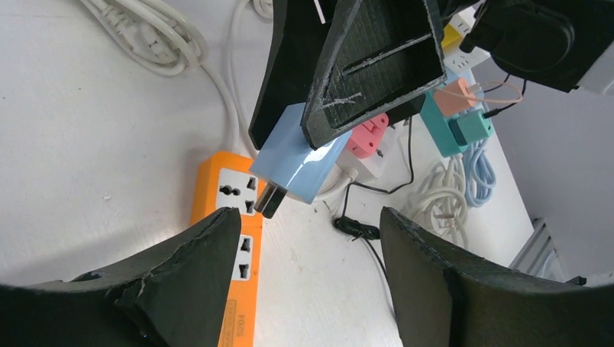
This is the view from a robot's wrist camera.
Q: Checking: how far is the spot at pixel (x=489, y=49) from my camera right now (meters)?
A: Its depth is about 0.214 meters.
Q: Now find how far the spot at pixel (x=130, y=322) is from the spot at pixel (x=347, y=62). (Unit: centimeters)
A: roughly 12.4 centimeters
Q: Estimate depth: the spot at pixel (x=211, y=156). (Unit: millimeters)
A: It's about 260 millimeters away.
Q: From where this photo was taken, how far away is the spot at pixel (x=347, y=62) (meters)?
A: Roughly 0.146 meters from the viewpoint.
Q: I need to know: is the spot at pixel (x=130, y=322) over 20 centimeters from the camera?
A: no
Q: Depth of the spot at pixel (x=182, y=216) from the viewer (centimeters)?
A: Its depth is about 25.9 centimeters.
